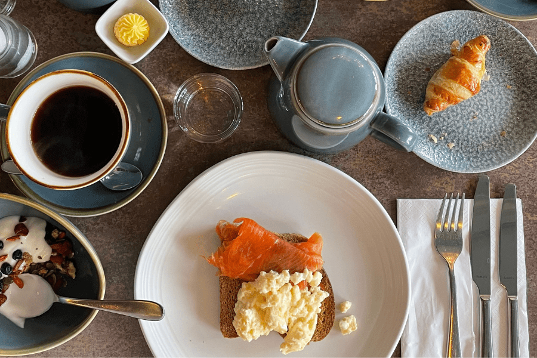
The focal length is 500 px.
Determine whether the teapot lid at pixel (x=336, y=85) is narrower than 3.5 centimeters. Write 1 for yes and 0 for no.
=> 0
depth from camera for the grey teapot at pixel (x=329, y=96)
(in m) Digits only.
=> 0.414
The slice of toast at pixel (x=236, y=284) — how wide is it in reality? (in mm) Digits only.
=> 116
